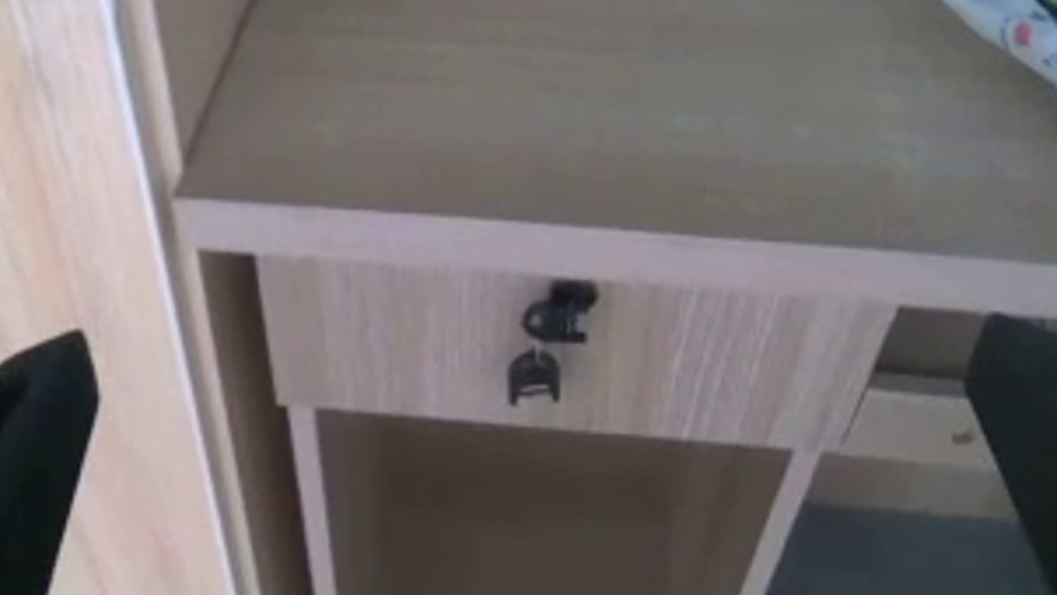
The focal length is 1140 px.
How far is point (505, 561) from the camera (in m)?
1.07
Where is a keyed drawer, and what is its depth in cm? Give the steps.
Location: (726, 369)
Endpoints: (269, 329), (866, 379)
Size in pixels = √((866 − 269)² + (379 − 329)²) = 599 px
Physical size ≈ 29.3 cm
Distance from the camera = focal length × physical size ÷ size in pixels = 1140 × 29.3 ÷ 599 = 55.8 cm
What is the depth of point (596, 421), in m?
0.59
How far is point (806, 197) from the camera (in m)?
0.50
